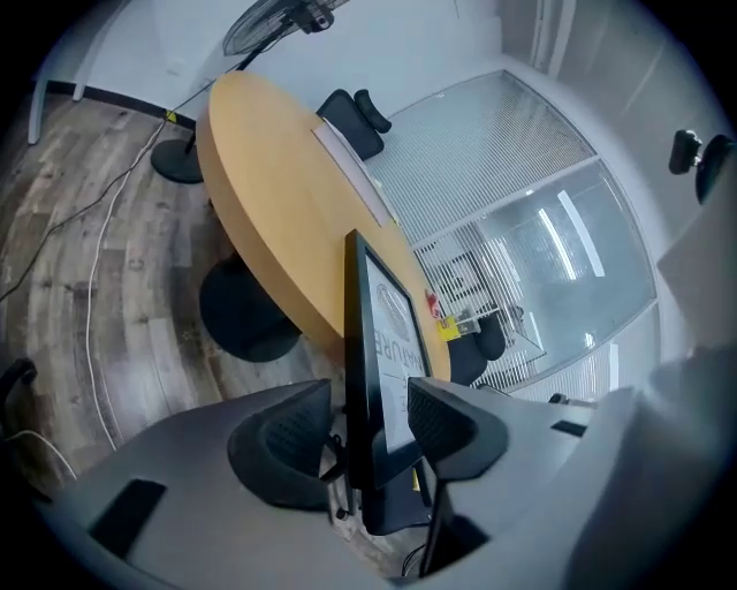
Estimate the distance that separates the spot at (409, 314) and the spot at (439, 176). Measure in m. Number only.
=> 1.112
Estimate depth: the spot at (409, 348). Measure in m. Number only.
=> 0.182
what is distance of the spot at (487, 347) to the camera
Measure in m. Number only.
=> 0.759
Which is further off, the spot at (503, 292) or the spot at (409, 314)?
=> spot at (503, 292)
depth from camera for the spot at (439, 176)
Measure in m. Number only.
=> 0.938
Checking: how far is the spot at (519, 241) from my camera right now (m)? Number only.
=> 0.799
